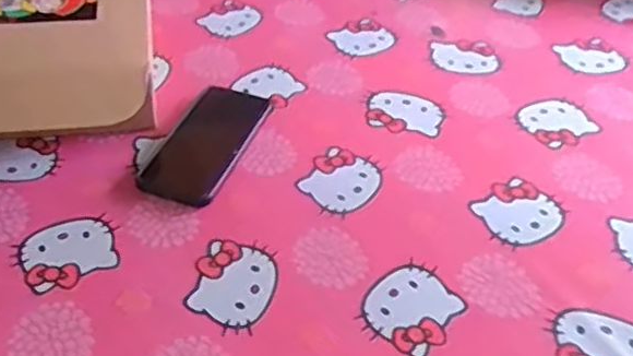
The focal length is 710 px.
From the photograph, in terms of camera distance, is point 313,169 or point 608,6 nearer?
point 313,169

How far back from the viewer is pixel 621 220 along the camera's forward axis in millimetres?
666

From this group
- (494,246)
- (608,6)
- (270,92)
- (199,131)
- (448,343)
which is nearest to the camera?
(448,343)

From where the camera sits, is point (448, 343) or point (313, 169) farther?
point (313, 169)

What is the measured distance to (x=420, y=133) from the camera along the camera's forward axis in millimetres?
742

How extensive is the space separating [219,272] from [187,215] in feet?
0.24

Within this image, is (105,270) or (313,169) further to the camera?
(313,169)

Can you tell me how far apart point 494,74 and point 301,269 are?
0.38m

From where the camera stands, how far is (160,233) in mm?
617

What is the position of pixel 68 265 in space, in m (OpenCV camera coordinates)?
(-0.210, 0.074, 0.587)

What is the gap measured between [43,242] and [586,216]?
1.618 feet

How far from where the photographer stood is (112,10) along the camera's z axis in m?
0.75

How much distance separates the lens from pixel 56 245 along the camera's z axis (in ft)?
1.98

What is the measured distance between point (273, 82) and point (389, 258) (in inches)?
10.87

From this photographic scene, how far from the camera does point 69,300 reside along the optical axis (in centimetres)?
56.1

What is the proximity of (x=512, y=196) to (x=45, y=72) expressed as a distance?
0.47 m

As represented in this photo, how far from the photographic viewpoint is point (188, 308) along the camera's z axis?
0.56 m

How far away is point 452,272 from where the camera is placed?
60.8 centimetres

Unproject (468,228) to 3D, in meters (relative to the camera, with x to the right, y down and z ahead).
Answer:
(0.138, 0.046, 0.648)

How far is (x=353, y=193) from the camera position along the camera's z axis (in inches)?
26.47

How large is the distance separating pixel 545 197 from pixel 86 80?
0.48 metres

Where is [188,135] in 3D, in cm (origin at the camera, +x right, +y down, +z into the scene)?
(-12.9, -4.2, 70.4)

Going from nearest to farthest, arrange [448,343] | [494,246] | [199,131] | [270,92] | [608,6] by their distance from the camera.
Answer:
1. [448,343]
2. [494,246]
3. [199,131]
4. [270,92]
5. [608,6]
